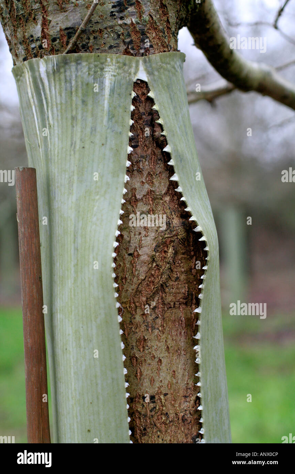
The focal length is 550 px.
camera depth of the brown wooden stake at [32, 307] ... 48.4 centimeters
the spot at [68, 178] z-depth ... 46.7 centimeters
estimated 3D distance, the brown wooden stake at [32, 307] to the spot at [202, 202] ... 17.7 centimeters
